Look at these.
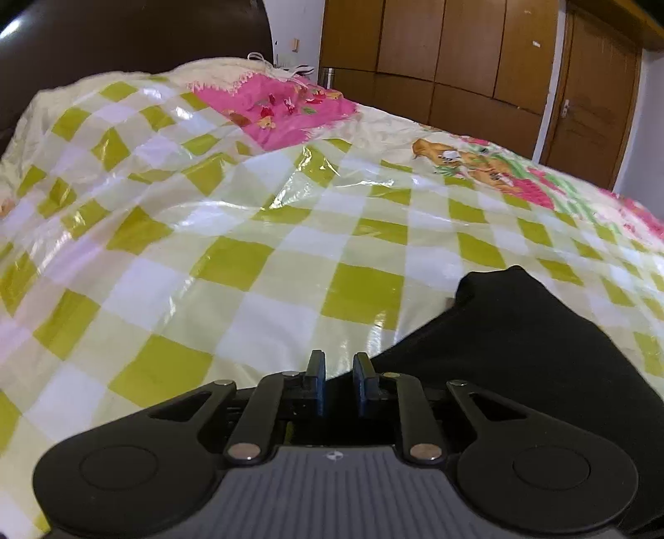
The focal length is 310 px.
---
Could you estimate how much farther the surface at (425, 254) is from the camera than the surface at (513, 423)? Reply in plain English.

Just about 216 millimetres.

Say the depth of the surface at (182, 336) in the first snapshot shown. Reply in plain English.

Close to 189 millimetres.

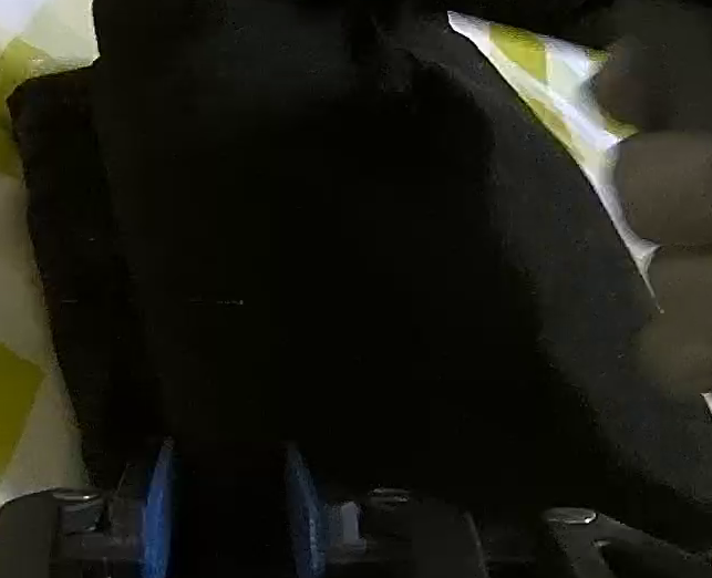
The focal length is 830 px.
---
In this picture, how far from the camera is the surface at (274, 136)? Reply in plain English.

About 175 millimetres from the camera.

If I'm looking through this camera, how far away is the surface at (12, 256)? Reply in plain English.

Depth: 191 millimetres.

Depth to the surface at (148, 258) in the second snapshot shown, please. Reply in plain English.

About 155 millimetres.

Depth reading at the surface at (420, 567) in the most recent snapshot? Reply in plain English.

Around 85 millimetres.

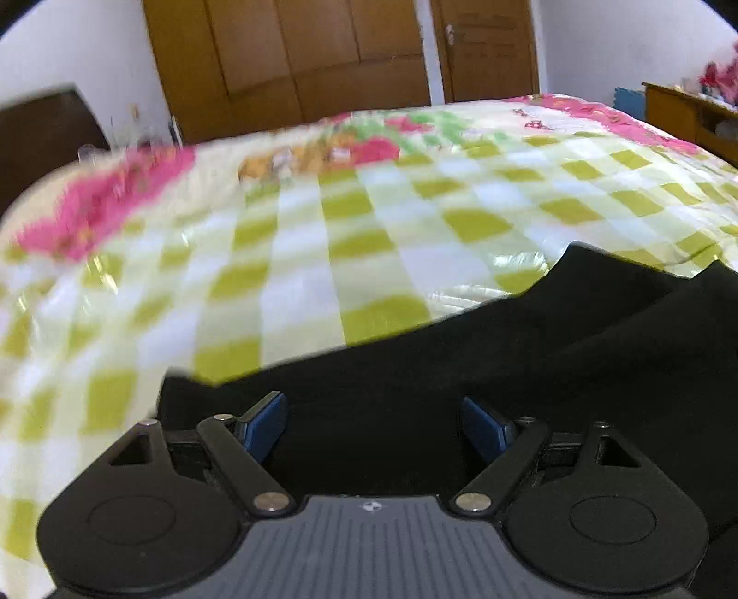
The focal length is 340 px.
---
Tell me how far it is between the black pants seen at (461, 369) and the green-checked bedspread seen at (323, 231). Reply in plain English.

About 236 millimetres apart.

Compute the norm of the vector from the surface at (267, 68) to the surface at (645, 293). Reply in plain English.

Estimated: 2248 millimetres.

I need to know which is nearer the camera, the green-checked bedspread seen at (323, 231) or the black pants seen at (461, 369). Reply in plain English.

That's the black pants.

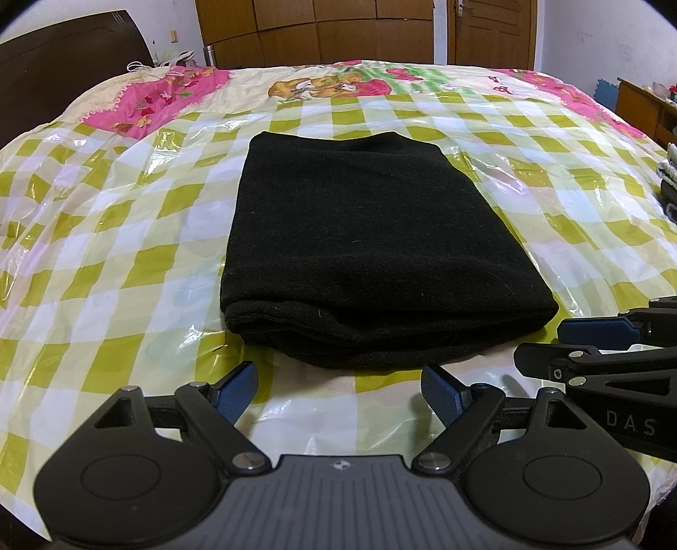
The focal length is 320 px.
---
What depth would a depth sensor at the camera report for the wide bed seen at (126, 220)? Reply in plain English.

It's about 328 millimetres away.

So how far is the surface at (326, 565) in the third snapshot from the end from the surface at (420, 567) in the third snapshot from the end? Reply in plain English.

About 17 millimetres.

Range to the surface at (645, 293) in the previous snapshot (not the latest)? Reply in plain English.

It's roughly 158 millimetres from the lens.

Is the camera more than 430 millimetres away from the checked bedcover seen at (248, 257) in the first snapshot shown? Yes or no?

No

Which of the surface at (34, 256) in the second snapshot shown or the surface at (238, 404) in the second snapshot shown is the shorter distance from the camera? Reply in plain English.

Looks like the surface at (238, 404) in the second snapshot shown.

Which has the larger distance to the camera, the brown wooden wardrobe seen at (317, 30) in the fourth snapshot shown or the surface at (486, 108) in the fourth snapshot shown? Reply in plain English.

The brown wooden wardrobe seen at (317, 30) in the fourth snapshot shown is further away.

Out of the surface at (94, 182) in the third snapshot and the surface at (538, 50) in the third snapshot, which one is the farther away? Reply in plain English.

Looks like the surface at (538, 50) in the third snapshot.

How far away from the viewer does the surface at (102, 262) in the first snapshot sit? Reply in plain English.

I'd say 219 millimetres.

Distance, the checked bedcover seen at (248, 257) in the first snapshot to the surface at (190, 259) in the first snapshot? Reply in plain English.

The distance is about 51 millimetres.

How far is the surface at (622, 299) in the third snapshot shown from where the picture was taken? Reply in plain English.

It's 158 millimetres away.

